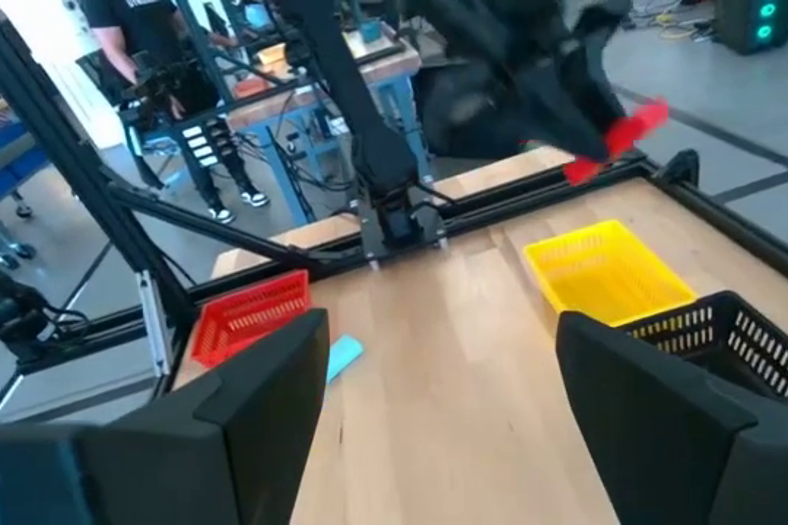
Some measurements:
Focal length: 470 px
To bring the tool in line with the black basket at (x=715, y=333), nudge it right.
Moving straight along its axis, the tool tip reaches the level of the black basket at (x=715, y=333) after 11 inches.
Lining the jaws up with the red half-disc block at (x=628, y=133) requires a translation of 6 inches right and 1 inch up.
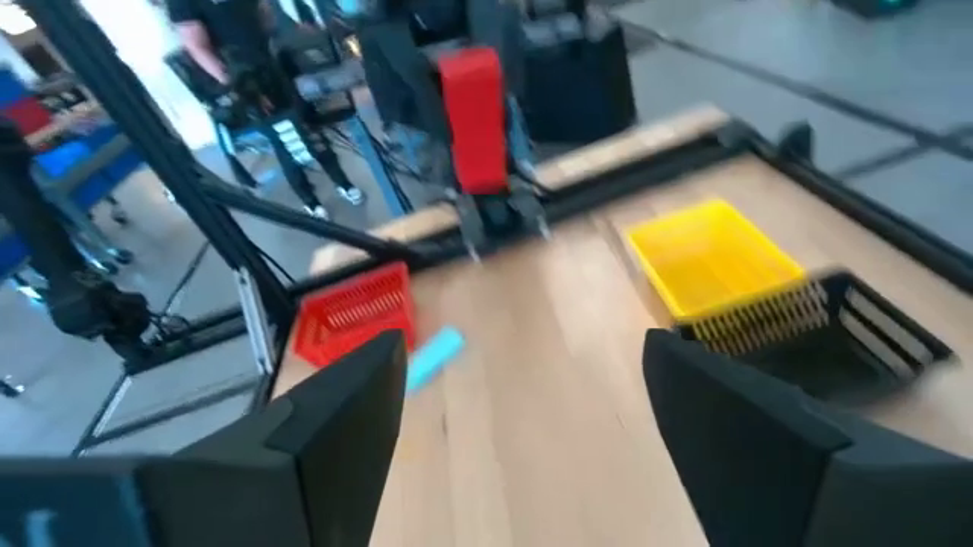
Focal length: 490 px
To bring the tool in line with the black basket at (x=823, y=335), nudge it right.
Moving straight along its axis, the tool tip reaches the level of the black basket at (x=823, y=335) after 11 inches.
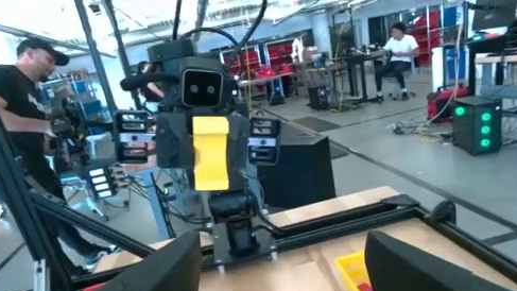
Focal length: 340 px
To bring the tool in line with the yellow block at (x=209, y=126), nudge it left.
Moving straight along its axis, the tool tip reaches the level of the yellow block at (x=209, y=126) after 9 inches.
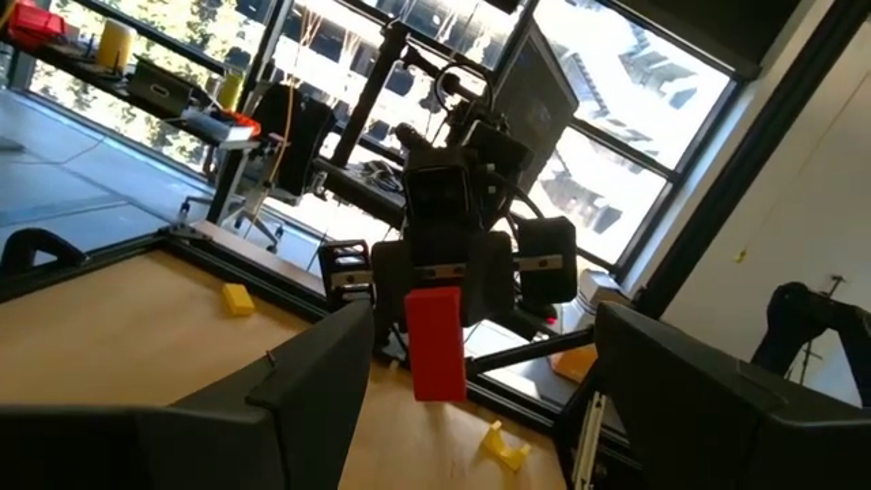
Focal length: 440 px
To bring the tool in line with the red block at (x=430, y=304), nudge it left.
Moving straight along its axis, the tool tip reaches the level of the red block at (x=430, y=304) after 6 inches.
